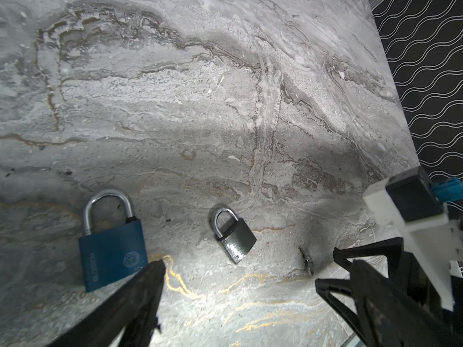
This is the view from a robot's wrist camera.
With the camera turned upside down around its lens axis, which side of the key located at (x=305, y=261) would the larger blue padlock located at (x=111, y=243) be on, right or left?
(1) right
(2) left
(1)
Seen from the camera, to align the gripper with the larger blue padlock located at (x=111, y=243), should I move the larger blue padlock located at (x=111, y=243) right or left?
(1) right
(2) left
(1)
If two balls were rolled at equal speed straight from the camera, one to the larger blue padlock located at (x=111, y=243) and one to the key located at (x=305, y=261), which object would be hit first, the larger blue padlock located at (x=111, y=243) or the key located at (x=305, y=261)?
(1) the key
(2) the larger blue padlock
(2)
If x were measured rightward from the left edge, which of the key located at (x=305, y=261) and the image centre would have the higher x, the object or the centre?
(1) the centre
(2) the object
(2)
